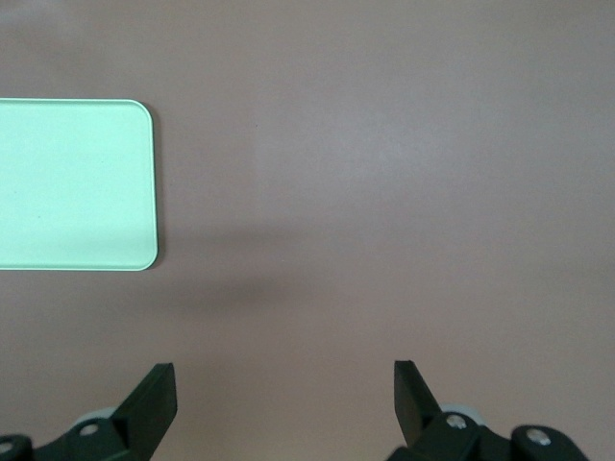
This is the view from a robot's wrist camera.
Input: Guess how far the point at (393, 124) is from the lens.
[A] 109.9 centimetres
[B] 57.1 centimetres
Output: [B]
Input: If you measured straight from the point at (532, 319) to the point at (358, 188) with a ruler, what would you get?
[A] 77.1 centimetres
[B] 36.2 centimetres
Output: [B]
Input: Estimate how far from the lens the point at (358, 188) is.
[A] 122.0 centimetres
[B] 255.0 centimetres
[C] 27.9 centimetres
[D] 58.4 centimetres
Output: [D]
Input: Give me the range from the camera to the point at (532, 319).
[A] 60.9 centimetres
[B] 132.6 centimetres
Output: [A]
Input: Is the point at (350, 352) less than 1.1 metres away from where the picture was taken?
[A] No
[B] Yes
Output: [B]
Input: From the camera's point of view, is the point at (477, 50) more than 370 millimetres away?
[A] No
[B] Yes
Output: [B]
